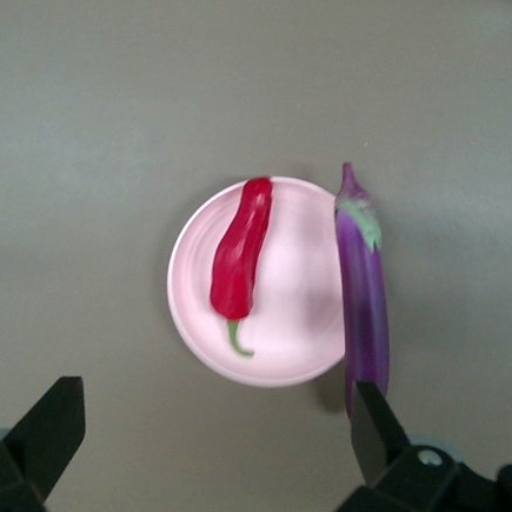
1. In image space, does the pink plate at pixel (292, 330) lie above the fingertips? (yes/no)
yes
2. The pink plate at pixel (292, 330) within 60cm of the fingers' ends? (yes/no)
yes
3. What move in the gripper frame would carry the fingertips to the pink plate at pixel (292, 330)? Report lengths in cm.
5.5cm to the right, 5.9cm down, 29.0cm forward
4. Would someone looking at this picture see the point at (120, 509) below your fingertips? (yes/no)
yes
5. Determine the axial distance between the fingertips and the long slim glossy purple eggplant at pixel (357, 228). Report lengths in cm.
approximately 21.4cm
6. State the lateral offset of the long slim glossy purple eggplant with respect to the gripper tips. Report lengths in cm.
10.0cm to the right
